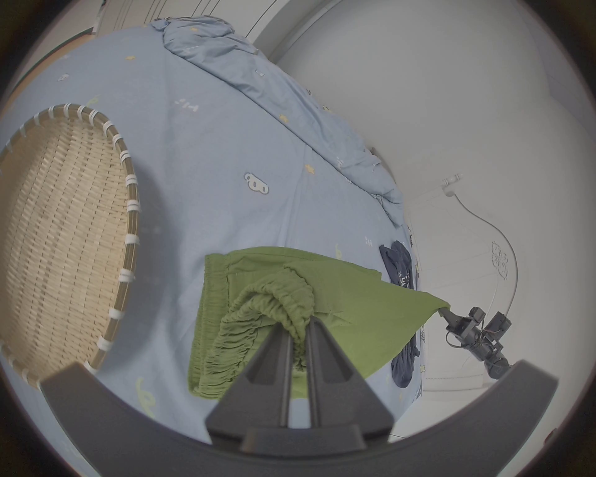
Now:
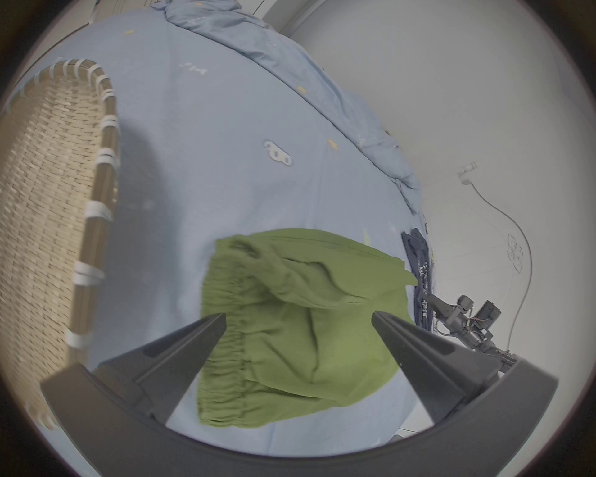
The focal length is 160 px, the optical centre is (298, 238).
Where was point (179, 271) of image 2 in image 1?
[179, 278]
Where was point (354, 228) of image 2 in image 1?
[325, 244]
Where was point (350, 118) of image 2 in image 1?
[329, 142]
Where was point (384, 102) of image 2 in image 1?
[370, 120]
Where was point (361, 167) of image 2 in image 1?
[338, 188]
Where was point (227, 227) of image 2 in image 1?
[214, 246]
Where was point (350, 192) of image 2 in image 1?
[323, 212]
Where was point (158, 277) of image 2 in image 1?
[164, 281]
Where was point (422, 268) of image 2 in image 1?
[404, 279]
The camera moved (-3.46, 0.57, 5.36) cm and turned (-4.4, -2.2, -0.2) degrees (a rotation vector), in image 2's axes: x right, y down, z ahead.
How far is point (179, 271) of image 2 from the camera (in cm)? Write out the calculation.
In image 1: (179, 278)
Lens distortion: too large to triangulate
Estimated depth ≈ 11.3 cm
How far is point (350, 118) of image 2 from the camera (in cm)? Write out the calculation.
In image 1: (329, 142)
Lens distortion: too large to triangulate
Estimated depth ≈ 42.0 cm
